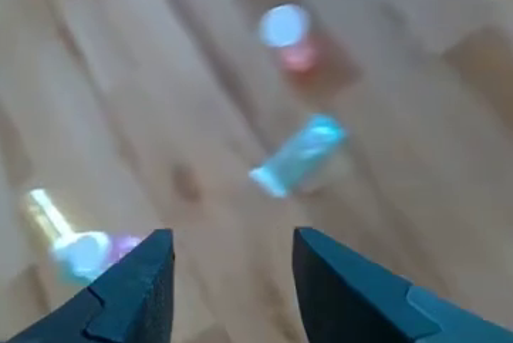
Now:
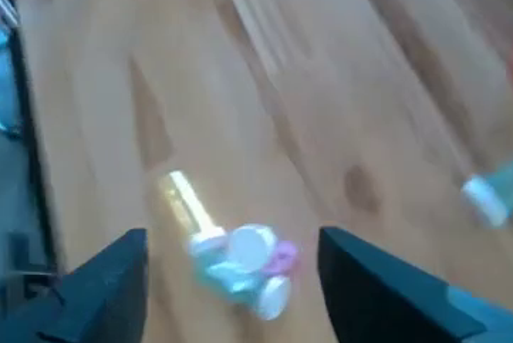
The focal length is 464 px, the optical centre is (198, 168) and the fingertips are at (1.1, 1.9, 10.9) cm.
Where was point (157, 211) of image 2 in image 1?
[28, 226]
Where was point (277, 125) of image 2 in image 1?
[117, 137]
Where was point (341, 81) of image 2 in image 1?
[163, 91]
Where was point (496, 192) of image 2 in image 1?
[275, 173]
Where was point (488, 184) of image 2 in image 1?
[268, 168]
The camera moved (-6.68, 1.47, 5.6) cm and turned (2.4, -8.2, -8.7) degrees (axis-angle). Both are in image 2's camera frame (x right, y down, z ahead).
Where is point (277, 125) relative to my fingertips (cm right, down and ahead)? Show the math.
Same point in image 1: (117, 137)
Lens distortion: small
Corrected for the turn = (117, 137) rotated by (-2.4, 8.2, 8.7) degrees = (188, 150)
Parallax in x = 188 − 277 = -89 px
Pixels from centre = 188 − 198 = -10 px
Depth = (focal length × move right − pixels from centre × move ahead) ÷ parallax = (464 × (-6.68) − (-10) × 5.6) ÷ (-89) = (-3099.52 − (-56)) ÷ (-89) = -3043.52 ÷ (-89) = 34.2 cm
Right of the camera = (x − centre x) × depth ÷ focal length = (277 − 198) × 34.2 ÷ 464 = 5.8 cm
Down from the camera = (y − centre y) × depth ÷ focal length = (125 − 168) × 34.2 ÷ 464 = -3.2 cm
Offset = (right, down, depth) − fingertips = (5.8, -3.2, 34.2) − (1.1, 1.9, 10.9) = (4.7, -5.1, 23.3) cm
Is that point where the fingertips would close? no
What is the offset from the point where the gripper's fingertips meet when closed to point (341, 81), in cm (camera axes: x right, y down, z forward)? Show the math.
Same point in image 1: (163, 91)
Lens distortion: small
Corrected for the turn = (163, 91) rotated by (-2.4, 8.2, 8.7) degrees = (240, 111)
Parallax in x = 240 − 341 = -101 px
Pixels from centre = 240 − 198 = 42 px
Depth = (focal length × move right − pixels from centre × move ahead) ÷ parallax = (464 × (-6.68) − 42 × 5.6) ÷ (-101) = (-3099.52 − 235.2) ÷ (-101) = -3334.72 ÷ (-101) = 33.0 cm
Right of the camera = (x − centre x) × depth ÷ focal length = (341 − 198) × 33.0 ÷ 464 = 10.2 cm
Down from the camera = (y − centre y) × depth ÷ focal length = (81 − 168) × 33.0 ÷ 464 = -6.2 cm
Offset = (right, down, depth) − fingertips = (10.2, -6.2, 33.0) − (1.1, 1.9, 10.9) = (9.1, -8.1, 22.1) cm
Is that point where the fingertips would close? no
